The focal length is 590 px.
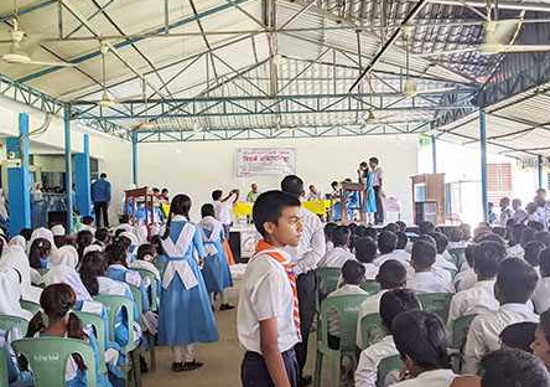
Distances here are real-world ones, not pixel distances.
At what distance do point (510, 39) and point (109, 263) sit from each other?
29.2ft

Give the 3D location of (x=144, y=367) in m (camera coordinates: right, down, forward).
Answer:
(-1.12, 1.50, 5.06)

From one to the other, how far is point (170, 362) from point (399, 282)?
266 centimetres

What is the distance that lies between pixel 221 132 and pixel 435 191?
1030cm

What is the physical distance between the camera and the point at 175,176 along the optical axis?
2132cm

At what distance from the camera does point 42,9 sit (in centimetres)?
921

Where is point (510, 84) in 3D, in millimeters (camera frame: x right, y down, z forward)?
(5302, -2434, 13139)

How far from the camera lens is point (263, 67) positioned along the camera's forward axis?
17.5 metres

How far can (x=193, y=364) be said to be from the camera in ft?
16.7

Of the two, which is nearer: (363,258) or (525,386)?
(525,386)

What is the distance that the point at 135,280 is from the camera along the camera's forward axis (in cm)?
498

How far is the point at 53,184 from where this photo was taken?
20787mm

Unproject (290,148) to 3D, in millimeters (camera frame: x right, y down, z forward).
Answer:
(548, -1591, 20711)

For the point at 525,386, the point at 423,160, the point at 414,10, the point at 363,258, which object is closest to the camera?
the point at 525,386

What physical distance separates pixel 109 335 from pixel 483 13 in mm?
8574

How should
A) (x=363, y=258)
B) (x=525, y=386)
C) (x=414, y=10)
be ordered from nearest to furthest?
(x=525, y=386), (x=363, y=258), (x=414, y=10)

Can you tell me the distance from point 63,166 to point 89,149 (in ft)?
5.46

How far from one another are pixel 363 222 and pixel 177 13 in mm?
5410

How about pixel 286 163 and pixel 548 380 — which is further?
pixel 286 163

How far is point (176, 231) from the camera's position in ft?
16.6

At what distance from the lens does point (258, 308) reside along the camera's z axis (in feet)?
6.70

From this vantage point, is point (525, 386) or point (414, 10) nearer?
point (525, 386)

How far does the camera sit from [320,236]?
4527 millimetres
